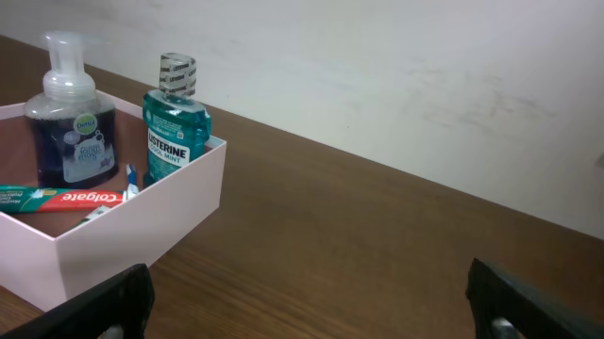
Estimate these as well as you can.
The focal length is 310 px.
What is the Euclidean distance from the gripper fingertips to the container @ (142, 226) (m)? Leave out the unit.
0.205

